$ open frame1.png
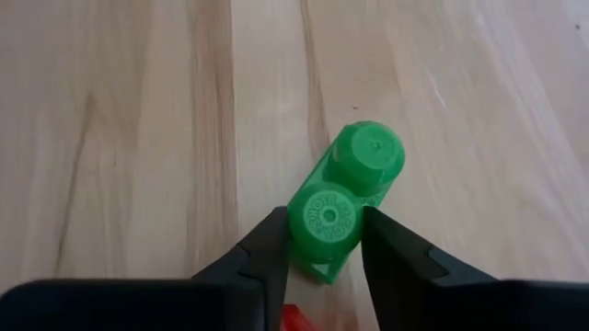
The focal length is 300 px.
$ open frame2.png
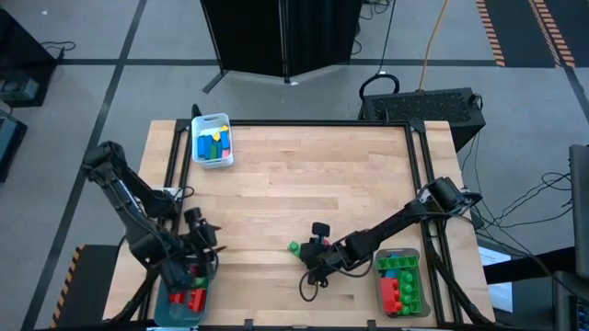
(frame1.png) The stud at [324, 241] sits ten centimetres from the camera.
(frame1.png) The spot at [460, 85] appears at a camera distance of seventeen centimetres.
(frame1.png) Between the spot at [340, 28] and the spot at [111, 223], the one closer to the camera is the spot at [111, 223].
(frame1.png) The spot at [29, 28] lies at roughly sixteen centimetres from the camera.
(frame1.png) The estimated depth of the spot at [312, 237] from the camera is ten centimetres.
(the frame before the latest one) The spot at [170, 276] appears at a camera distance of twelve centimetres.
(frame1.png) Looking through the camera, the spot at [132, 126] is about fourteen centimetres away.
